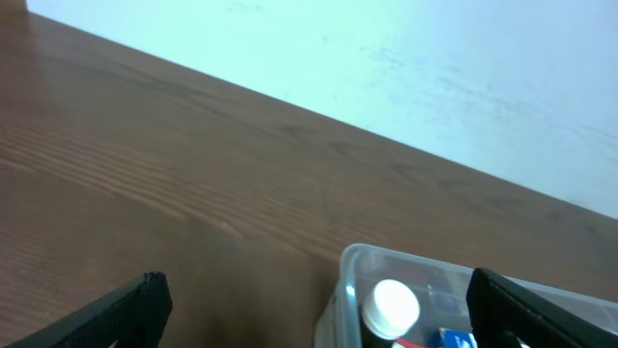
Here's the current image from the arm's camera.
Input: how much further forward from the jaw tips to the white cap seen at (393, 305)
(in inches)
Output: approximately 2.4 inches
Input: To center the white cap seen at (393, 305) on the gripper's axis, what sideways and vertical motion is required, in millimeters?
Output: 49 millimeters to the right; 77 millimeters down
